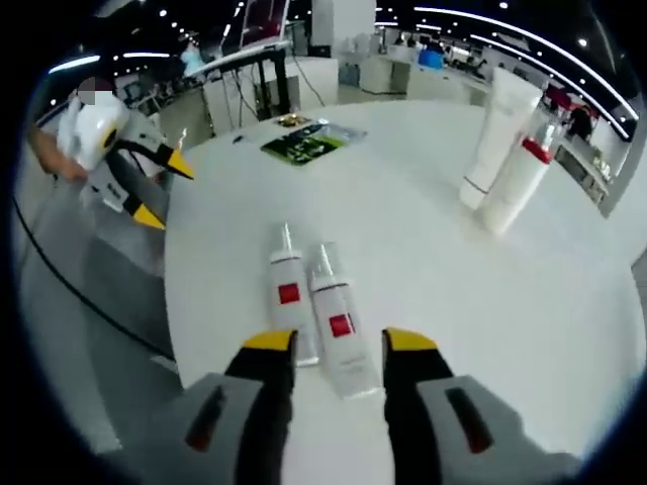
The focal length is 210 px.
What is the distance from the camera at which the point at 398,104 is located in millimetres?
506

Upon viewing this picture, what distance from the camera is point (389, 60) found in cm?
257.9

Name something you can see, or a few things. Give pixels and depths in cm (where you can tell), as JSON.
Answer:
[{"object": "red-banded bottle", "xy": [518, 182]}, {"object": "white tube", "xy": [491, 136], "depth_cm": 17.0}, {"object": "round white table", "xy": [455, 303], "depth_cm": 16.7}, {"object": "green printed card", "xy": [308, 141], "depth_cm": 32.9}]

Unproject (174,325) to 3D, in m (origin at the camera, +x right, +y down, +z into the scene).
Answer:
(-0.154, 0.084, 0.143)

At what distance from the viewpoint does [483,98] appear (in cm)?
195.0

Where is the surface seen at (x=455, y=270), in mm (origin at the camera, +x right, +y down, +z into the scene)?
(118, 34, 188)

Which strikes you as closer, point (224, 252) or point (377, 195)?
point (224, 252)

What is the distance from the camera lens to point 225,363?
13.1 cm

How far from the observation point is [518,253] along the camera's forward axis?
0.201 m

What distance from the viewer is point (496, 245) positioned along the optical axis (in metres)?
0.208

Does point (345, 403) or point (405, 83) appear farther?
point (405, 83)

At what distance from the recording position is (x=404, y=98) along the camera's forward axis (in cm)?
301.8

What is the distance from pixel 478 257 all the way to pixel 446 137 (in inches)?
12.11

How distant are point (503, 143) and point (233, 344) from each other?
32.9cm

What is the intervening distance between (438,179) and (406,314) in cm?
20.9

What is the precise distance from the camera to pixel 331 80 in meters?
1.588

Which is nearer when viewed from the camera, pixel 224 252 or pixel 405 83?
pixel 224 252

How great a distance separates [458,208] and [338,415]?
0.861ft
